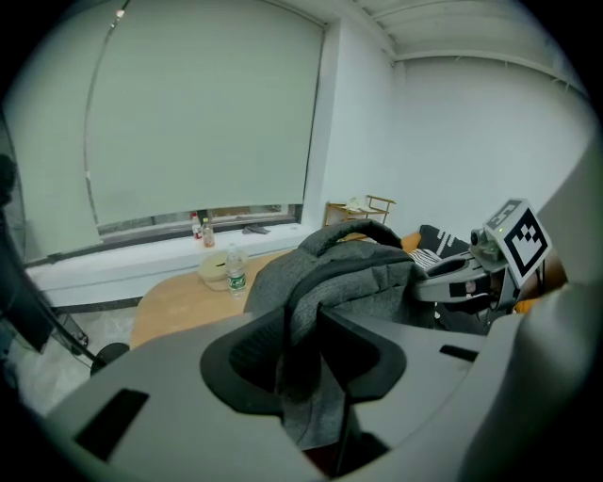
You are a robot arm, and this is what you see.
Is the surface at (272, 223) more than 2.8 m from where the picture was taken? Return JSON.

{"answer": false}

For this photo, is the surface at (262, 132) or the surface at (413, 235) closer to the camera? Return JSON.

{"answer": "surface at (262, 132)"}

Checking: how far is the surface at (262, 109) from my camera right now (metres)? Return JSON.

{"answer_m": 0.97}

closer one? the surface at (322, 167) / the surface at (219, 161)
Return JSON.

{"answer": "surface at (219, 161)"}

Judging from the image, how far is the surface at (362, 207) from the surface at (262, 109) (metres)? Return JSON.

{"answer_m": 1.32}

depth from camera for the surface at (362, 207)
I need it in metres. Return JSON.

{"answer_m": 1.37}

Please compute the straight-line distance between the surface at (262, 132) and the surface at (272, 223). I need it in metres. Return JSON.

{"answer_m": 0.95}

